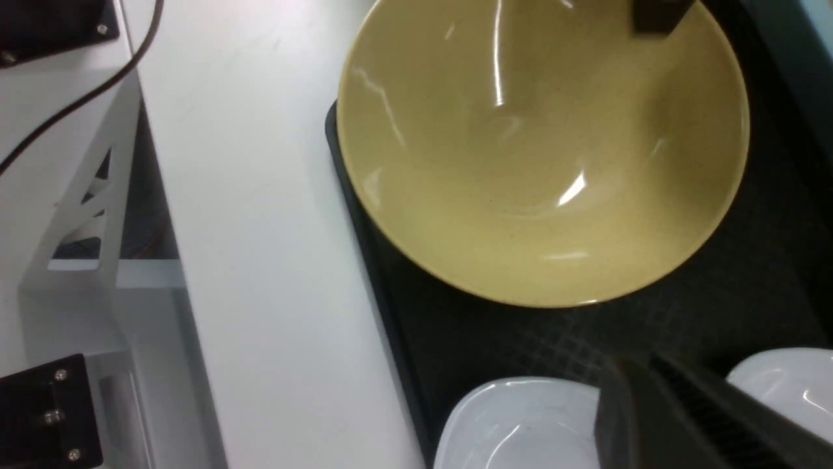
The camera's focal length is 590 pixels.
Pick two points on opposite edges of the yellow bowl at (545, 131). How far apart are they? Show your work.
Actual size ≈ 20.9 cm
Edges: (343, 153), (746, 153)
Apparent size = 746 − 343 = 403 px
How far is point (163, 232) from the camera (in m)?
0.421
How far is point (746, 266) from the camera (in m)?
0.376
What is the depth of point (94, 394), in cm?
37.4
